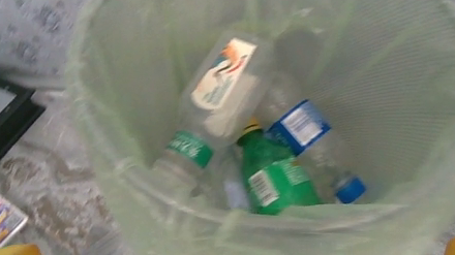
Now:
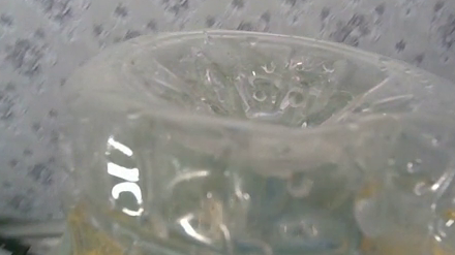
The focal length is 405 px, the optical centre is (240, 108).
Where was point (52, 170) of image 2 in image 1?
[60, 15]
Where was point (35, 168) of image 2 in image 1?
[42, 13]
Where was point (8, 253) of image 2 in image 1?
[12, 95]
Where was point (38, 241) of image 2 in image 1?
[43, 91]
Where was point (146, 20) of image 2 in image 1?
out of view
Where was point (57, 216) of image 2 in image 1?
[61, 71]
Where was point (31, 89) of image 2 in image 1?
out of view
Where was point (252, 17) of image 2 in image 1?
out of view
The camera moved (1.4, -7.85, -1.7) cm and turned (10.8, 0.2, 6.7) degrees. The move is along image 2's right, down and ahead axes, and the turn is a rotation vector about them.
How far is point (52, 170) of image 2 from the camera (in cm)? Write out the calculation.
Match in image 1: (60, 15)
Lens distortion: small
With the camera's turn undone = (60, 15) rotated by (-10.8, -0.2, -6.7) degrees = (57, 114)
Shift in y = 114 - 170 = -56 px
Pixels from centre = 114 - 108 = 6 px
Depth = (focal length * move down - pixels from centre * move ahead) / shift = (405 * (-7.85) - 6 * (-1.7)) / (-56) = (-3179.25 - (-10.2)) / (-56) = -3169.05 / (-56) = 56.6 cm
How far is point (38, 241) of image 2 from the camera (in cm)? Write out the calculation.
Match in image 1: (43, 91)
Lens distortion: small
With the camera's turn undone = (43, 91) rotated by (-10.8, -0.2, -6.7) degrees = (42, 191)
Shift in y = 191 - 241 = -50 px
Pixels from centre = 191 - 108 = 83 px
Depth = (focal length * move down - pixels from centre * move ahead) / shift = (405 * (-7.85) - 83 * (-1.7)) / (-50) = (-3179.25 - (-141.1)) / (-50) = -3038.15 / (-50) = 60.8 cm
